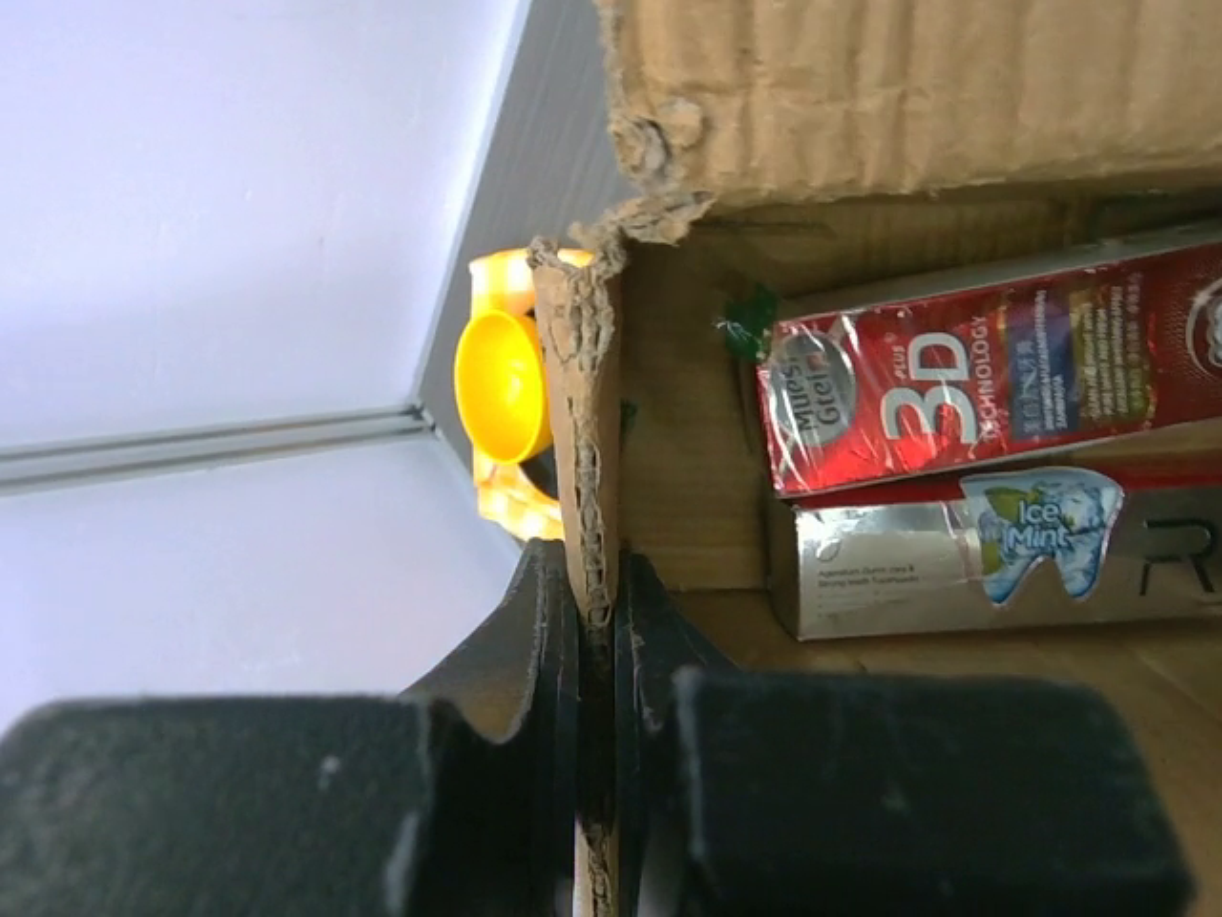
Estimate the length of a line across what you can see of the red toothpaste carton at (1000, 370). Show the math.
True span ≈ 5.5 cm
Edges: (981, 269), (1016, 455)
Span in pixels = √((1016 - 981)² + (455 - 269)²) = 189 px
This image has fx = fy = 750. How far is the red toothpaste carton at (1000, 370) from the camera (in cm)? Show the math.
Depth = focal length · true span / span in pixels = 750 · 5.5 / 189 = 21.8 cm
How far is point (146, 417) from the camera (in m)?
0.650
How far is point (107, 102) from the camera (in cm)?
47.6
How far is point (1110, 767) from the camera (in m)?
0.032
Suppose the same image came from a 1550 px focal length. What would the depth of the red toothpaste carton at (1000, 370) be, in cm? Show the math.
Depth = focal length · true span / span in pixels = 1550 · 5.5 / 189 = 45.1 cm
